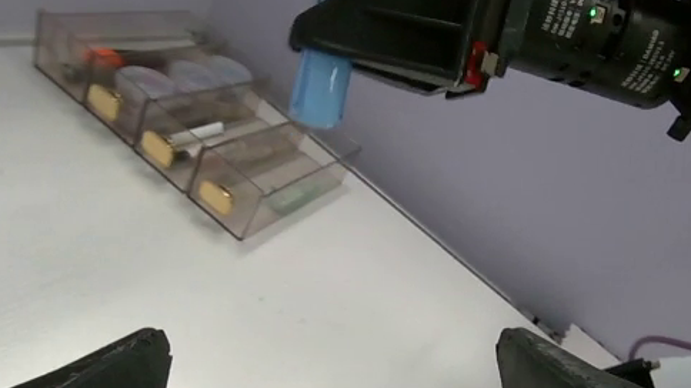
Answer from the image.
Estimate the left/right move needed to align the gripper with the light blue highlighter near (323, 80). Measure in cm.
left 0.8 cm
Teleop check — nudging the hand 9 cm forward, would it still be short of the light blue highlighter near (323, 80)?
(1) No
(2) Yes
(2)
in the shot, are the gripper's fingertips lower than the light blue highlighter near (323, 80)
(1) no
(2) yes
(2)
